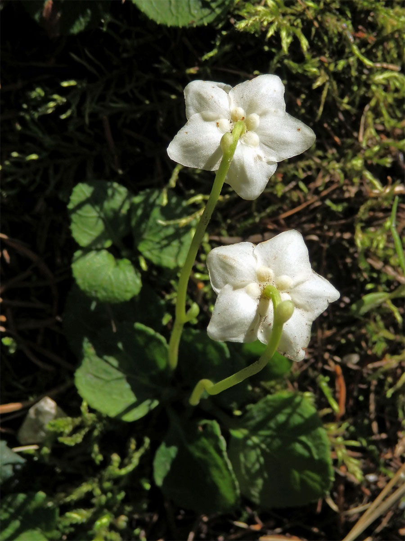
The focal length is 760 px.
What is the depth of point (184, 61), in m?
0.126
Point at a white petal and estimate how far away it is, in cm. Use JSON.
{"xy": [283, 136], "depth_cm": 9.5}
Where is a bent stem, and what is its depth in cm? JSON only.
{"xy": [196, 241], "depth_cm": 9.6}
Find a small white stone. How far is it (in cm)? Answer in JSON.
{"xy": [38, 421], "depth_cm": 12.2}
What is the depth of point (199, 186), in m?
0.129
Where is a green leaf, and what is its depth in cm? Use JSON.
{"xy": [281, 451], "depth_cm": 12.3}
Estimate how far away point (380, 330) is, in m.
0.135
